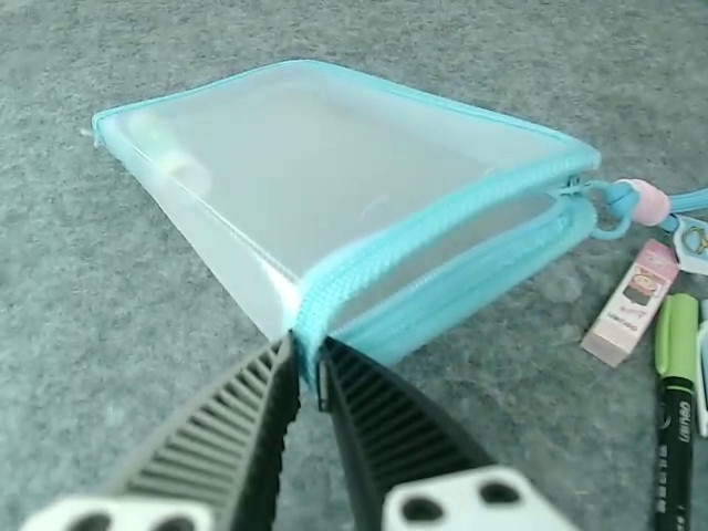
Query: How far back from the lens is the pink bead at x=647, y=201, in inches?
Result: Looks like 7.8 in.
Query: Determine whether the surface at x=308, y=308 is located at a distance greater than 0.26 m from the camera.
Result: no
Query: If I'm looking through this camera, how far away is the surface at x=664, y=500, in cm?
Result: Around 16.5 cm.
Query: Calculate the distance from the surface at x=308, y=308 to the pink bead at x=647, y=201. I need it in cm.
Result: Straight line: 15.0 cm.
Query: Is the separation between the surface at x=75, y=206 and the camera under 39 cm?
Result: yes
